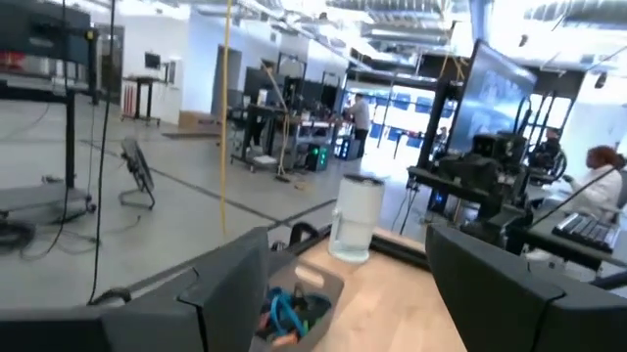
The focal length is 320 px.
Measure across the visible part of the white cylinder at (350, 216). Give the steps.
Real size ≈ 10.6 cm
Opposite edges: (333, 212), (376, 223)
Size in the image = √((376 - 333)² + (223 - 212)²) = 44 px
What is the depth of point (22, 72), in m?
2.146
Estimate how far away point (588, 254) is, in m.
0.970
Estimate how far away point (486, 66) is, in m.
1.248
